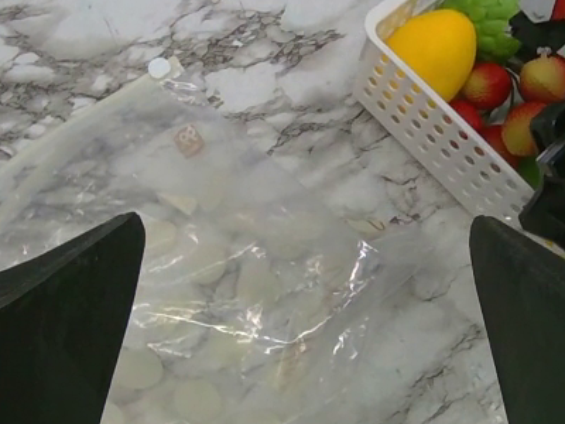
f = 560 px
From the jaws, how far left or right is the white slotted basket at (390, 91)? Approximately 0.050 m right.
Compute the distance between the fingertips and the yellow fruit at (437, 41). The yellow fruit at (437, 41) is 0.278 m away.
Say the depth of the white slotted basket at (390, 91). It's 0.397 m away.
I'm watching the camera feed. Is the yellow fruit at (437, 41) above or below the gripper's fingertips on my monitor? The yellow fruit at (437, 41) appears above the gripper's fingertips in the image.
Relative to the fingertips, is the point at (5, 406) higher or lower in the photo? In the photo, the point at (5, 406) appears lower than the fingertips.
